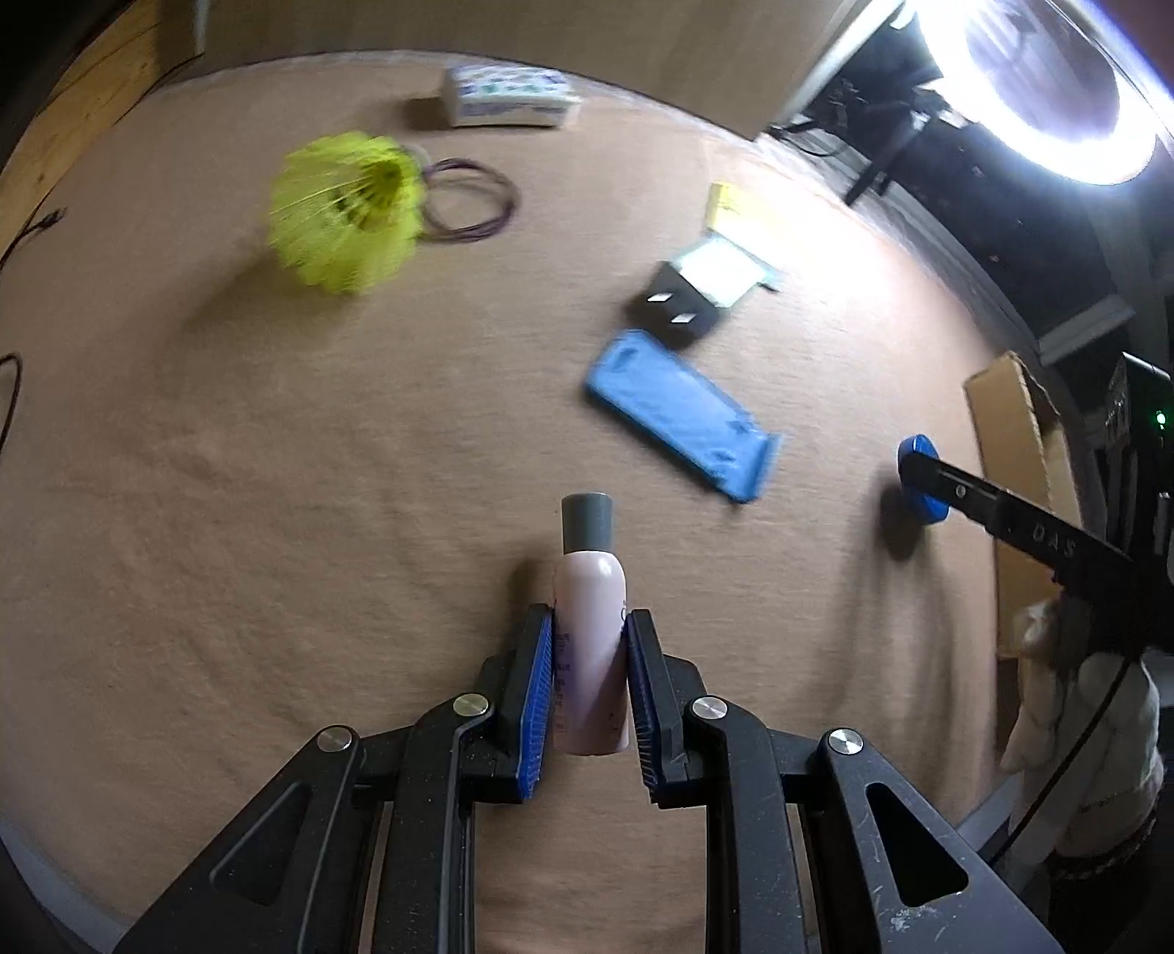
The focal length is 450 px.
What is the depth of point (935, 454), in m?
0.195
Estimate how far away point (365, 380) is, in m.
0.137
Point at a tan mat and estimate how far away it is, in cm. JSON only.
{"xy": [221, 478], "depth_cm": 11.2}
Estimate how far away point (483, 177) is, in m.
0.179
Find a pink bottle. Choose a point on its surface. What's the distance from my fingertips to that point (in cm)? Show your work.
Where the fingertips would meet: at (588, 618), depth ≈ 13.1 cm
Pink bottle: at (591, 654), depth ≈ 10.9 cm
Ahead = object depth - fingertip depth = 10.9 - 13.1 = -2.2 cm
Right of the fingertips ≈ 0.1 cm
Down from the fingertips ≈ 0.4 cm
Distance = sqrt(ahead^2 + right^2 + down^2) = sqrt((-2.2)^2 + 0.1^2 + 0.4^2) = 2.2 cm
